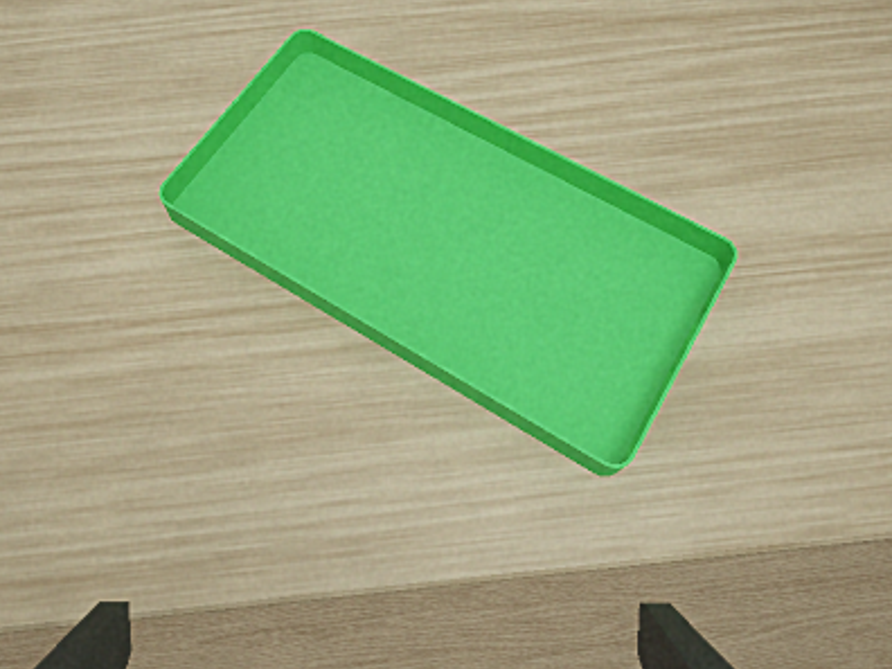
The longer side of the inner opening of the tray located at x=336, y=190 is 23.8 centimeters.
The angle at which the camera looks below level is 69 deg.
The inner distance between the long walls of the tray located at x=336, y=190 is 11.8 centimeters.
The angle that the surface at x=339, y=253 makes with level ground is 0 deg.
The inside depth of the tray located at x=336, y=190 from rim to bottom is 1.6 centimeters.
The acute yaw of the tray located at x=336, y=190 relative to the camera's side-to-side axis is 31 deg.
